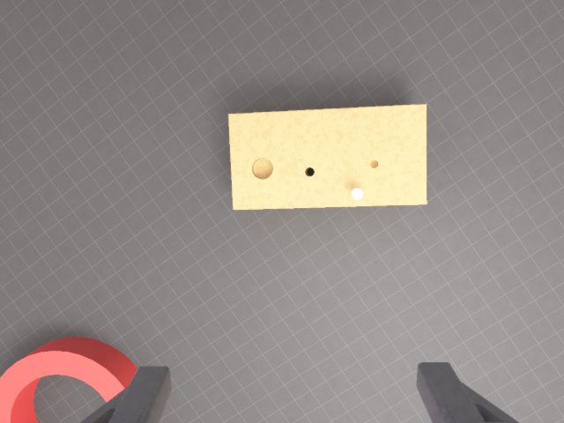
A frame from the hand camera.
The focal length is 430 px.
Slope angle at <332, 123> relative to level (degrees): 0
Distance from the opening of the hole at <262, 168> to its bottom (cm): 0.6
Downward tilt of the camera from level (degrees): 82
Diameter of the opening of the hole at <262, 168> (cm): 1.3
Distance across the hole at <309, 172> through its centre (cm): 0.5
